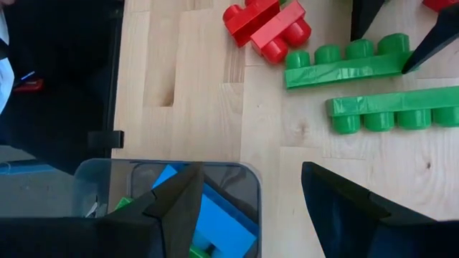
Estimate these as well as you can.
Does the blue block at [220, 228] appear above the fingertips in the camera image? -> No.
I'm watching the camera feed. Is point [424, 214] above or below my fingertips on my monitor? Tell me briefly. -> In the photo, point [424, 214] is below the fingertips.
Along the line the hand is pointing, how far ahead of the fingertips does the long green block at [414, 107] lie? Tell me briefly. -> Estimated 117 mm.
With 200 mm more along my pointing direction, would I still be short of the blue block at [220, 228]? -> No.
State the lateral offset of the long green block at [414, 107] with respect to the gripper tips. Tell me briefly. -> 163 mm to the right.
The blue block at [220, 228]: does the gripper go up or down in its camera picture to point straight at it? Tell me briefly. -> Down, in the image.
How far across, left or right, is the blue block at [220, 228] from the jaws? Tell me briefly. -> 22 mm to the left, more or less.
